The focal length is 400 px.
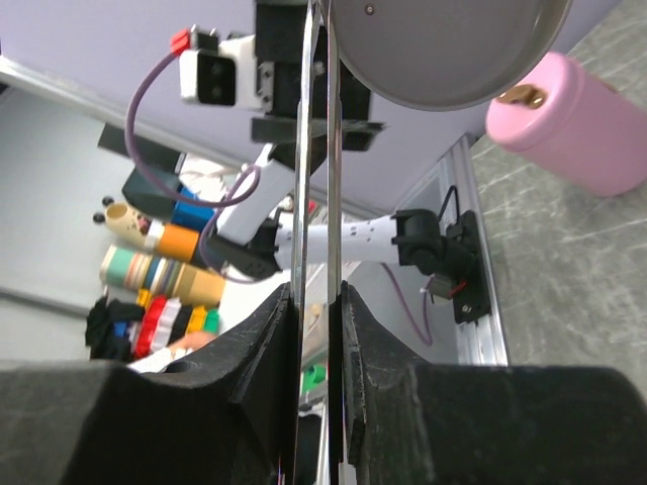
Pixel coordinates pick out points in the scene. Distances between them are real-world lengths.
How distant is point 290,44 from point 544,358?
0.454m

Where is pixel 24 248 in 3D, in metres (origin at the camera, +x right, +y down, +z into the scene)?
(-1.814, 0.047, 2.327)

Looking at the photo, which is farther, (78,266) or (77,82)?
(78,266)

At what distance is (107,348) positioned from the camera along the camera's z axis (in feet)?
6.917

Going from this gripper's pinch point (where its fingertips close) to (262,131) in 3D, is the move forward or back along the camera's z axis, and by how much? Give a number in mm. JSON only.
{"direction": "forward", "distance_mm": 185}

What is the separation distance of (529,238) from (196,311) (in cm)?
205.6

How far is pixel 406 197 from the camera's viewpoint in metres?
0.958

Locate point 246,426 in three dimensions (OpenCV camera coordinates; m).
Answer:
(-0.012, 0.027, 0.058)

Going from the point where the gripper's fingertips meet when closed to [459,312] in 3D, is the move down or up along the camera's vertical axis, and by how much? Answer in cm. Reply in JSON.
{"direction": "down", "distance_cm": 9.9}

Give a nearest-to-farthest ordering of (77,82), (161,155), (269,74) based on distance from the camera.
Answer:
(269,74) → (77,82) → (161,155)

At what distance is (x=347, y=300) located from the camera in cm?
12.0

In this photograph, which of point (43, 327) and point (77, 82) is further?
point (43, 327)

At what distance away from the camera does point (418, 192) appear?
3.007 feet

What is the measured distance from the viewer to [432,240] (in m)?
0.589

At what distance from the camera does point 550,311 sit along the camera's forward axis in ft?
1.635

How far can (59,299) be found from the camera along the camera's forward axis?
89.77 inches

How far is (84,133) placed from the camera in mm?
2705

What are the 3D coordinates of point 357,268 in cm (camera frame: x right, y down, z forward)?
(7.2, 7.7, 108.9)

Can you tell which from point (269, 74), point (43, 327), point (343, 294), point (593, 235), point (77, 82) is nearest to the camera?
point (343, 294)

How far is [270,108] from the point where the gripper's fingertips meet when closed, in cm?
24.6

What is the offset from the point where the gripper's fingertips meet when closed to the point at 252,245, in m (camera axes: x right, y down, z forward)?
(-0.116, -0.011, 0.461)

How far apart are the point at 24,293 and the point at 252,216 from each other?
2346 mm

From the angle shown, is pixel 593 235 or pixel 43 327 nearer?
pixel 593 235

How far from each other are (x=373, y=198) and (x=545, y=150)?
57.7 centimetres

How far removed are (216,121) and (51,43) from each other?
1.032 feet

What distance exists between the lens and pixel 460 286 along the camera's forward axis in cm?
65.2

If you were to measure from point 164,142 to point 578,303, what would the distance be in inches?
31.69
